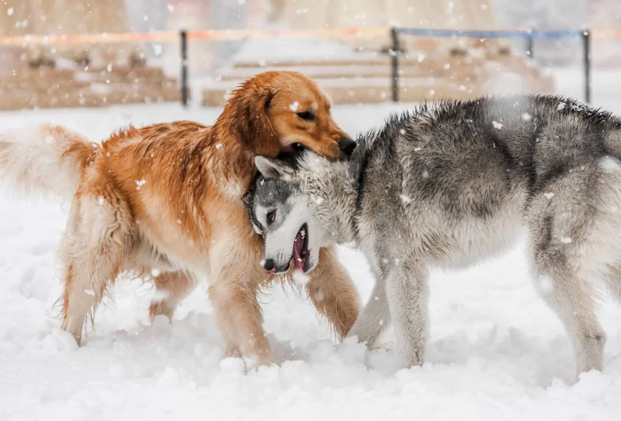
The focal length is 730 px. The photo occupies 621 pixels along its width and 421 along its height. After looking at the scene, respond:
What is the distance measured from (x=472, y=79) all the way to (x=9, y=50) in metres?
10.3

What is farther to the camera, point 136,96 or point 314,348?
point 136,96

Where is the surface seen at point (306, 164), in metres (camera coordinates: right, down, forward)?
(-0.03, -0.30, 4.86)

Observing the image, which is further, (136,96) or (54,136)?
(136,96)

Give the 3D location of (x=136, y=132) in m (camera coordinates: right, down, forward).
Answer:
(-1.40, -0.62, 5.84)

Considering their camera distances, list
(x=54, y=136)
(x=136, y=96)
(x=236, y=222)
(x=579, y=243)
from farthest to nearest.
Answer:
(x=136, y=96) > (x=54, y=136) > (x=236, y=222) > (x=579, y=243)

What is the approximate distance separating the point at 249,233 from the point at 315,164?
2.13ft

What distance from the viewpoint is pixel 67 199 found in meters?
6.32

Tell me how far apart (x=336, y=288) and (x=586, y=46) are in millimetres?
12820

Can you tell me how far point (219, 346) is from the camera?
5270mm

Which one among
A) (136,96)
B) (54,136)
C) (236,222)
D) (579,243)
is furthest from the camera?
(136,96)

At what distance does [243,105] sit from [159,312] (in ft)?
7.51

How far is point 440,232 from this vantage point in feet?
15.4

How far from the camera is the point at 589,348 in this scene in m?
4.14

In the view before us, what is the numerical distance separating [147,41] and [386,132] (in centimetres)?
1407

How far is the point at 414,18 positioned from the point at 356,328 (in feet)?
51.0

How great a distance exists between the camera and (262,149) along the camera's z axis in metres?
4.82

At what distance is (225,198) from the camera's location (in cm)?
493

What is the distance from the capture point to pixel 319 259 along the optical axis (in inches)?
211

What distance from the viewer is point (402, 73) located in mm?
16094

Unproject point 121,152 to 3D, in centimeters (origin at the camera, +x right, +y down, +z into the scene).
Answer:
(-148, -46, 568)

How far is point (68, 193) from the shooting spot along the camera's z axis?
6.21 metres

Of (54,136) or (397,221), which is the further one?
(54,136)
